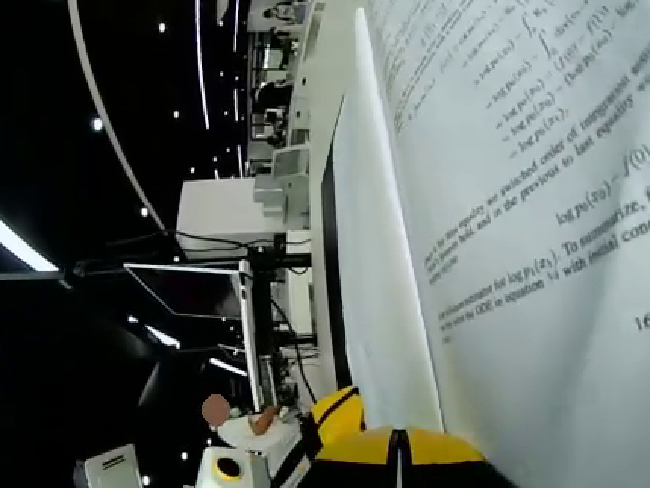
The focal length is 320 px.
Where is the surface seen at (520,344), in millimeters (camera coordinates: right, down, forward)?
(41, 21, 56)

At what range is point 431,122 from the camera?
3.75 inches

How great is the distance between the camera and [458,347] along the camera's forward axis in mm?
83

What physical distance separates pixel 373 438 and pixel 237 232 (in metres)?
4.429

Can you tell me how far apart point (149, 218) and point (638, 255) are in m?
4.647

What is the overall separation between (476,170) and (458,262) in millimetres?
26

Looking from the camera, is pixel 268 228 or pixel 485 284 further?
pixel 268 228

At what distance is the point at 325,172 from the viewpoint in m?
0.448

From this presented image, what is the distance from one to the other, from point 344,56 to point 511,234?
14.18 inches

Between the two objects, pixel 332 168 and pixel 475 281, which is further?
pixel 332 168

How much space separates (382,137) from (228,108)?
20.188ft

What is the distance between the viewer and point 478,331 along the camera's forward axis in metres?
0.073

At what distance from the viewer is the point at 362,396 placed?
215 millimetres

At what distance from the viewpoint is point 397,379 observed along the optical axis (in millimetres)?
137

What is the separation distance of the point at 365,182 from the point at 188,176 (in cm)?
544.9

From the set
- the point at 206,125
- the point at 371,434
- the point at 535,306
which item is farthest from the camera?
the point at 206,125

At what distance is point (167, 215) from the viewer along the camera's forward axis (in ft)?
14.579

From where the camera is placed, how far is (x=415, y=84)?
4.14 inches

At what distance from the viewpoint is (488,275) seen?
69mm

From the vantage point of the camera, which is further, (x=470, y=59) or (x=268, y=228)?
(x=268, y=228)

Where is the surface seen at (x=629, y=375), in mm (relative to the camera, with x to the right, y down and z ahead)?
(44, 18, 28)

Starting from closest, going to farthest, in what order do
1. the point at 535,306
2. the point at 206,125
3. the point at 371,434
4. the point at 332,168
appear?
the point at 535,306 → the point at 371,434 → the point at 332,168 → the point at 206,125

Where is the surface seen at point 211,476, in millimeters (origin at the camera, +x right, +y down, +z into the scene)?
(-106, 181, 200)
